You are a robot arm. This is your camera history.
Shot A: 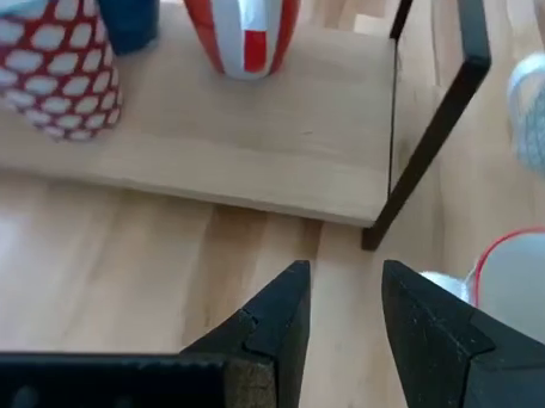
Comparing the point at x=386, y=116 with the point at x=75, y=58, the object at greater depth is the point at x=386, y=116.
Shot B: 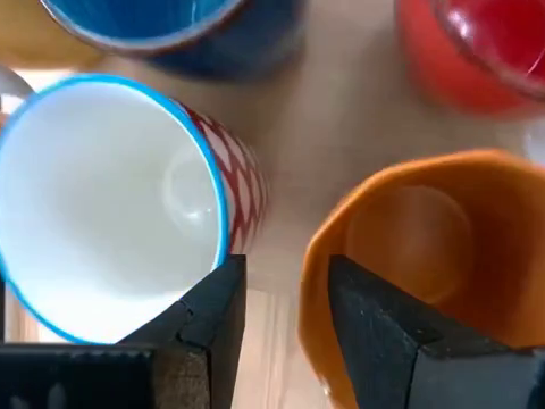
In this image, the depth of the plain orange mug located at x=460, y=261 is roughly 18 centimetres.
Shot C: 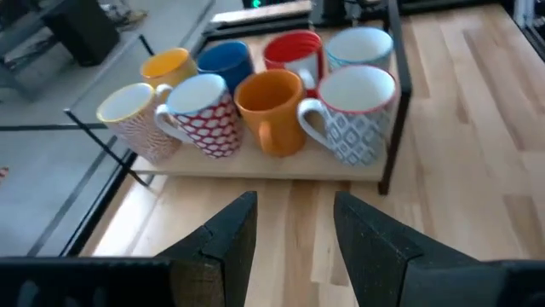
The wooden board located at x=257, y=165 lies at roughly 41 centimetres from the camera.
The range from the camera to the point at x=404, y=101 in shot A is 38 centimetres.
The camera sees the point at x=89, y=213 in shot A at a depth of 32 centimetres.
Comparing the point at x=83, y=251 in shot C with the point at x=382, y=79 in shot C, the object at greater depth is the point at x=83, y=251 in shot C.
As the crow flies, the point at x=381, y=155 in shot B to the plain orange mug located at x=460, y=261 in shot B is 6 centimetres.
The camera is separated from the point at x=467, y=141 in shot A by 35 centimetres.
